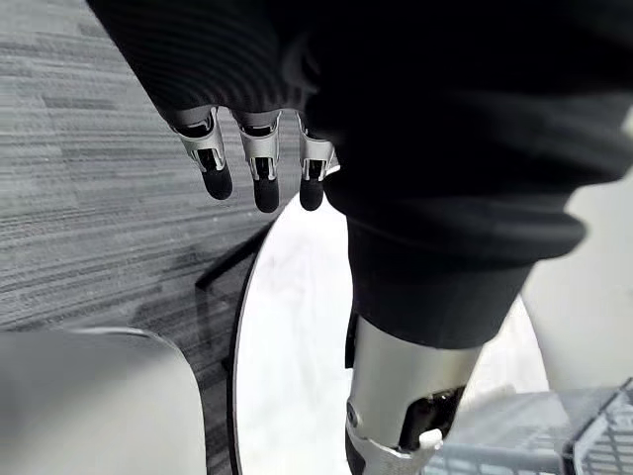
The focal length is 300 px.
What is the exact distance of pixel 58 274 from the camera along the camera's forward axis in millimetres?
552

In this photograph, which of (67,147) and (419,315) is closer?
(419,315)

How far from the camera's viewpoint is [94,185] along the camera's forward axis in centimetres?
61.6

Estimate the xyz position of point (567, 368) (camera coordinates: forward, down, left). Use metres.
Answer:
(0.538, 0.216, -0.434)

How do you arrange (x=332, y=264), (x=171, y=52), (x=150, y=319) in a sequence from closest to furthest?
(x=171, y=52) → (x=332, y=264) → (x=150, y=319)

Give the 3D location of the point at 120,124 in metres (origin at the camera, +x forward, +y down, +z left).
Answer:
(0.670, -0.275, 0.456)

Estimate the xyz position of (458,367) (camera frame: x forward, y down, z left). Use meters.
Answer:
(0.088, 0.035, -0.039)

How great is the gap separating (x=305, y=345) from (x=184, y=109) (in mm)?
249

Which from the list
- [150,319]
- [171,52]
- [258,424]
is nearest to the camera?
[171,52]

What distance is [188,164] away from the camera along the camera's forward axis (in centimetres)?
71.9

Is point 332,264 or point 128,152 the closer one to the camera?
point 332,264

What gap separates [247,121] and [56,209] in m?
0.644

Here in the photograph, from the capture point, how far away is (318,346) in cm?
30.6

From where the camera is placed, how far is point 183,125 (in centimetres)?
11.4

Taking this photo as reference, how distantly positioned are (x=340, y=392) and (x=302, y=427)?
51mm

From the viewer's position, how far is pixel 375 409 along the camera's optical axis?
0.112 meters

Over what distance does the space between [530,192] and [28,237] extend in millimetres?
756

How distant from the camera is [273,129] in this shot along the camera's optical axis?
15.9 centimetres

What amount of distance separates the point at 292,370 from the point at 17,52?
862mm

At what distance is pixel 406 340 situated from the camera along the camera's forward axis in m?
0.085

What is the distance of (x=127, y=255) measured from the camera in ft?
2.009

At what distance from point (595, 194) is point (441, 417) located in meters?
0.738

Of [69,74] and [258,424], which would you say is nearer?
[258,424]
